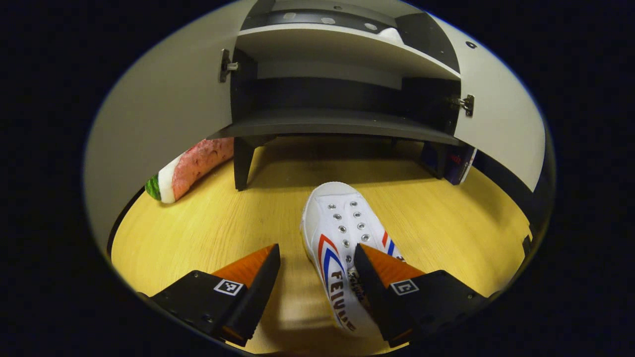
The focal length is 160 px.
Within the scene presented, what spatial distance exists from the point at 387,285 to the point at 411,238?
0.16m

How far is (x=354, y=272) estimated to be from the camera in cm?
13.1

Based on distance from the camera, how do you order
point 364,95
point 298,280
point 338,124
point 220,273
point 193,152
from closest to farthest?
point 220,273 < point 298,280 < point 338,124 < point 193,152 < point 364,95

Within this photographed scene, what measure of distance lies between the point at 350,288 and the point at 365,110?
469 millimetres

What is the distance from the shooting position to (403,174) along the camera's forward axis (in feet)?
1.15

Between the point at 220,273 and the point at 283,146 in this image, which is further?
the point at 283,146

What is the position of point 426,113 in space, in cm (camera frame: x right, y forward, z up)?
(31.6, 33.6, 22.0)

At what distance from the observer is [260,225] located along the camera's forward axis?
21.4 centimetres

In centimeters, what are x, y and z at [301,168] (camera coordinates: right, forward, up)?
(-3.3, 35.1, 3.1)

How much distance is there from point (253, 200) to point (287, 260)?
0.14 meters

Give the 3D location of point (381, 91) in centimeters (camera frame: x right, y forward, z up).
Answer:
(19.7, 38.3, 30.6)

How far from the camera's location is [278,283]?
0.14m

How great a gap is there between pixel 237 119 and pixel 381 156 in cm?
37.5

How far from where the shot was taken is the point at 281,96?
1.189 feet

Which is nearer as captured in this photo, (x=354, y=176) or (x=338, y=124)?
(x=338, y=124)

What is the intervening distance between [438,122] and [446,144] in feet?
0.26

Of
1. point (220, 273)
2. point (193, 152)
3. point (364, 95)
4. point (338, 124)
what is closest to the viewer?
point (220, 273)

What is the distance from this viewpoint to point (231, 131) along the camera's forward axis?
0.18 meters

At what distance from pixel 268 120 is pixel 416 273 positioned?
267 millimetres

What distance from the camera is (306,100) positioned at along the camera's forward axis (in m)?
0.38

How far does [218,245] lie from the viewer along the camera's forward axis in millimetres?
175

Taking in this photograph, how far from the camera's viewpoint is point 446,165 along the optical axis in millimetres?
319

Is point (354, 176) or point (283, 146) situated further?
point (283, 146)
